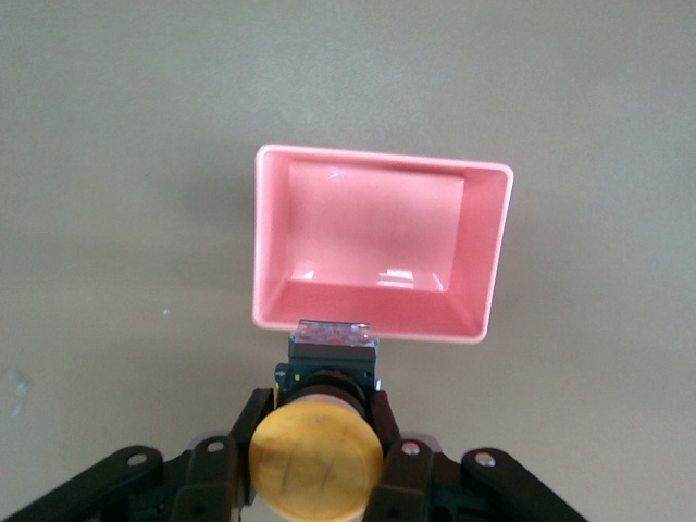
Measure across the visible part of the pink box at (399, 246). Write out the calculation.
True size: about 14.1 cm
Opposite edges: (256, 235), (498, 255)
Size in pixels = sqrt((498 - 256)^2 + (255 - 235)^2) = 243 px
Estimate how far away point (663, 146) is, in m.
0.299
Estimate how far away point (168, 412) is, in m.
0.352
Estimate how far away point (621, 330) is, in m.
0.335
